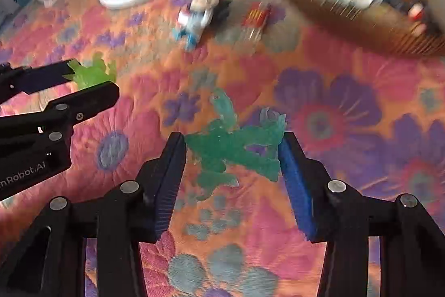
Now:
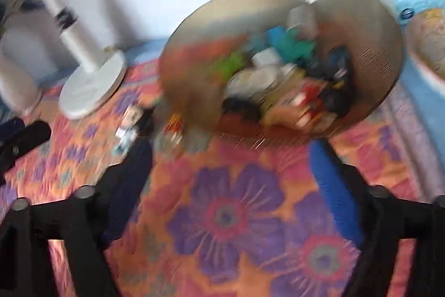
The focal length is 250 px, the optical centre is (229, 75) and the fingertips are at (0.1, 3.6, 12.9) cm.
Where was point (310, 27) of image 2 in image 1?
out of view
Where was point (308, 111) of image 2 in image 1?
[419, 24]
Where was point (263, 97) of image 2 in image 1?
[362, 8]
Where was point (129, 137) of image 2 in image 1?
[198, 22]
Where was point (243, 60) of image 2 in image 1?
out of view
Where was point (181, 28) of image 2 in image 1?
out of view
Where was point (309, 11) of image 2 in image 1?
out of view
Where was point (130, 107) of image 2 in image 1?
out of view
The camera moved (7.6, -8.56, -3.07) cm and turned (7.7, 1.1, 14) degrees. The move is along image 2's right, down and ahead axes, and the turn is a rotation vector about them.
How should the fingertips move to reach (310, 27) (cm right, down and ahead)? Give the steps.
In image 1: out of view, so can't triangulate
Estimated depth ≈ 31.0 cm
Right of the camera ≈ 10.5 cm
Down from the camera ≈ -6.2 cm
From the fingertips = (right, down, depth) - fingertips = (10.5, -6.2, 31.0) - (0.1, 3.6, 12.9) = (10.4, -9.8, 18.1) cm
Between the fingers? no
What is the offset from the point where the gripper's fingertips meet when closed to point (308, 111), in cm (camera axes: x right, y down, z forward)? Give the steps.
In image 1: (419, 24)
Lens distortion: too large to triangulate
Estimated depth ≈ 19.7 cm
Right of the camera ≈ 6.6 cm
Down from the camera ≈ 3.0 cm
From the fingertips = (right, down, depth) - fingertips = (6.6, 3.0, 19.7) - (0.1, 3.6, 12.9) = (6.5, -0.6, 6.8) cm
Between the fingers? no
